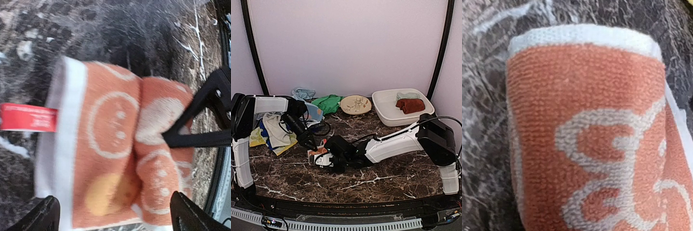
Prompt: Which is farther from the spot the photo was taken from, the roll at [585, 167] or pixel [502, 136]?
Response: pixel [502, 136]

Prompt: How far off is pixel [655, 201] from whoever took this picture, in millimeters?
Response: 86

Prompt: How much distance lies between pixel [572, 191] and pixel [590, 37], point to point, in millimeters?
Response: 40

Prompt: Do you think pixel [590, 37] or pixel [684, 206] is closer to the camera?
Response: pixel [590, 37]

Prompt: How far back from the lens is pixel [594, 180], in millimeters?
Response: 68

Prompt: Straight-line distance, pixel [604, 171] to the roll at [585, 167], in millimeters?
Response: 5

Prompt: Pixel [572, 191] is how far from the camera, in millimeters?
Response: 66

